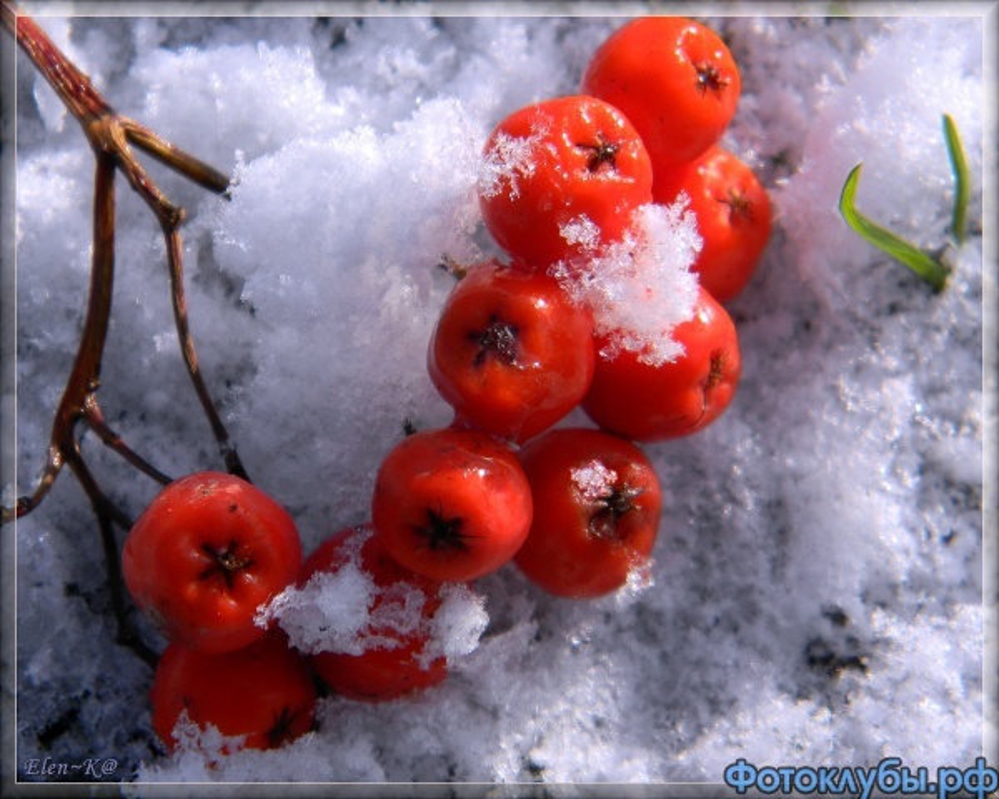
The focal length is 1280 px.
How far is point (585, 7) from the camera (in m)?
0.086
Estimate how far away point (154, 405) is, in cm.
8.0
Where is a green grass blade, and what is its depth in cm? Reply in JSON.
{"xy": [958, 178], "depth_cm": 7.9}
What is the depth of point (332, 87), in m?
0.084
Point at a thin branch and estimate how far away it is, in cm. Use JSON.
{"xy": [119, 441], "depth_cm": 7.2}
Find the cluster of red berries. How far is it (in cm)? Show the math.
Pixel: (493, 401)
Opposite edges: (173, 741), (738, 77)
Size in the image = sqrt((738 - 173)**2 + (741 - 77)**2) = 872 px
Physical size ~ 4.6 cm
Distance from the camera = focal length * physical size / size in the image = 1280 * 4.6 / 872 = 6.8 cm
